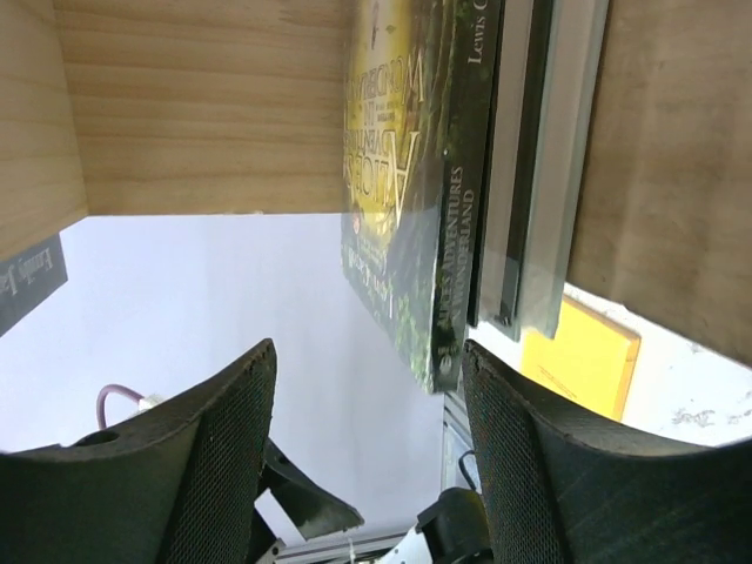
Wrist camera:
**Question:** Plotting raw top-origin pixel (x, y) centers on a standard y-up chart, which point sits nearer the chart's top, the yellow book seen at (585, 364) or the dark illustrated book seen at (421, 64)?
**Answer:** the yellow book

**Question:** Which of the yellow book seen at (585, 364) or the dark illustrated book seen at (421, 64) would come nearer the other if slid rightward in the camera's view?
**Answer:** the dark illustrated book

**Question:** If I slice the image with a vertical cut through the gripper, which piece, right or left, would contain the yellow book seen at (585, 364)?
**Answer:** right

